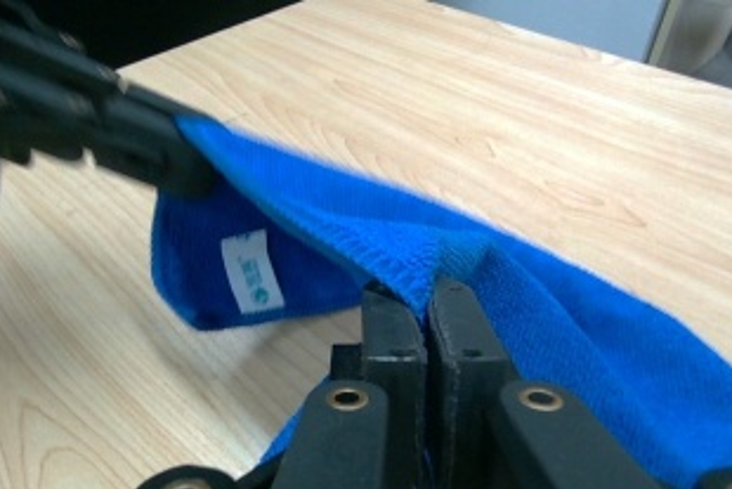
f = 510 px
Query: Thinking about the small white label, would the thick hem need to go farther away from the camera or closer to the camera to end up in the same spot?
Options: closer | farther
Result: farther
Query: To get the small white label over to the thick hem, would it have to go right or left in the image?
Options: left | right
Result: right
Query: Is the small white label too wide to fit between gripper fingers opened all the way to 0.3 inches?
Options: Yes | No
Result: Yes
